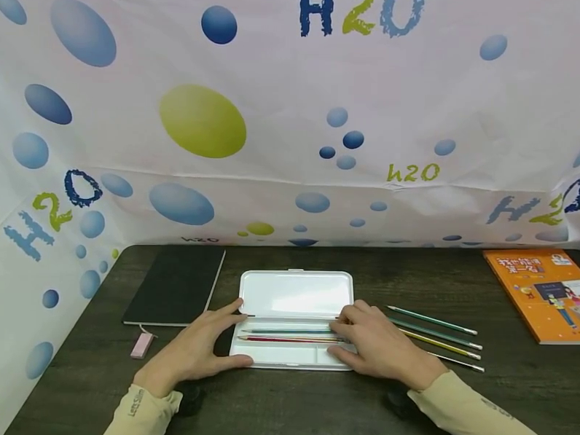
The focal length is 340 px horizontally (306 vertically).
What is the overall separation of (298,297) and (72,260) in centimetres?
41.5

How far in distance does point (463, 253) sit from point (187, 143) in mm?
600

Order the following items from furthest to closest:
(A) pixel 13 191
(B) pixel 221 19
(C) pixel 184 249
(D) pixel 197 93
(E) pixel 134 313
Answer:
(C) pixel 184 249 → (E) pixel 134 313 → (A) pixel 13 191 → (D) pixel 197 93 → (B) pixel 221 19

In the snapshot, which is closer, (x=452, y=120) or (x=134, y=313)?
(x=452, y=120)

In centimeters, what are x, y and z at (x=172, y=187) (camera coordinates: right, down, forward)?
(-20.5, -5.8, 59.8)

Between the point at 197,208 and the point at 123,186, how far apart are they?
0.458 ft

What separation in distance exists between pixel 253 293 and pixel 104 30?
0.47 metres

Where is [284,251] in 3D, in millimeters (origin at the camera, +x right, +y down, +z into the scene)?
(-13, 88, 798)

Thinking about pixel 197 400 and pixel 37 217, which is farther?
pixel 37 217

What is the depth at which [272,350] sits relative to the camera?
551 millimetres

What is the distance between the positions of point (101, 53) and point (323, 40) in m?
0.27

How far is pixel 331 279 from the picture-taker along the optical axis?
61.8 centimetres

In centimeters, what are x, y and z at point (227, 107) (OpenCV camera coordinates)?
(-8.1, -15.9, 44.7)

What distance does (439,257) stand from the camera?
2.369ft

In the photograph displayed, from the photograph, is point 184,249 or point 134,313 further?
point 184,249

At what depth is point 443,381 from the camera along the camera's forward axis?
1.424 ft

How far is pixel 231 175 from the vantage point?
0.55 meters

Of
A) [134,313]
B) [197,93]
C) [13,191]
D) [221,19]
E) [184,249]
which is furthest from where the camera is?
[184,249]

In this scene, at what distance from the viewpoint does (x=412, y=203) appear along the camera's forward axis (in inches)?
22.17

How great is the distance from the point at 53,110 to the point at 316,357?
57.9cm

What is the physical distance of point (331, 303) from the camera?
1.967ft

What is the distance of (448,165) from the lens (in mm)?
505

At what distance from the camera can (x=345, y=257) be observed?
2.436 ft
